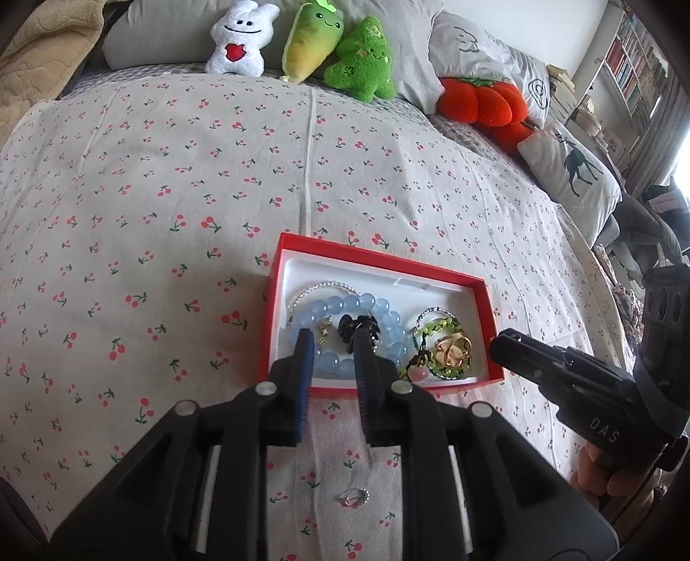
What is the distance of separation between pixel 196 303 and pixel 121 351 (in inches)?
2.67

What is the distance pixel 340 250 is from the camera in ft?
0.576

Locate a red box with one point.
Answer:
(380, 260)

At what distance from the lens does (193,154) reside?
0.792ft

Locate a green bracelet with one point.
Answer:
[439,324]

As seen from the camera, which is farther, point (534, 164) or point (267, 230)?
point (534, 164)

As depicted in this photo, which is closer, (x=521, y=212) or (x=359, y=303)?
(x=359, y=303)

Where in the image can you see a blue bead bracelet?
(388,314)

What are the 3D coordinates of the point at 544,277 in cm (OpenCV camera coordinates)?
(37.2, 1.0, 36.0)

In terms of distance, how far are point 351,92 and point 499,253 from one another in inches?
16.47

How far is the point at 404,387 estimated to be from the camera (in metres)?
0.075

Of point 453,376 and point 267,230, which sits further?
point 267,230

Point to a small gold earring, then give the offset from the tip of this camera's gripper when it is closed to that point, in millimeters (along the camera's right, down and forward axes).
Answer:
(324, 331), offset (-5, 1, 26)

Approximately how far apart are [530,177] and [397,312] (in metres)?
0.788

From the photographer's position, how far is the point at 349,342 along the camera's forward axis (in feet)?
0.502

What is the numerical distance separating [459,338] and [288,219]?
0.587ft

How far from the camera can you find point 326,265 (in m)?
0.178

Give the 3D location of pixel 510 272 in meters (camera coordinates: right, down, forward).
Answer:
(0.263, 0.000, 0.330)

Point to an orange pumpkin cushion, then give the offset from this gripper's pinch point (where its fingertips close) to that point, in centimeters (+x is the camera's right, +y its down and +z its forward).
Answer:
[479,103], offset (42.2, -52.1, 43.6)

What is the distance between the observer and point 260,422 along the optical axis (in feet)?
0.206

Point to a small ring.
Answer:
(354, 502)

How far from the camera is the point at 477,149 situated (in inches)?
21.40

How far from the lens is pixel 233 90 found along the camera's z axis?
27.5cm
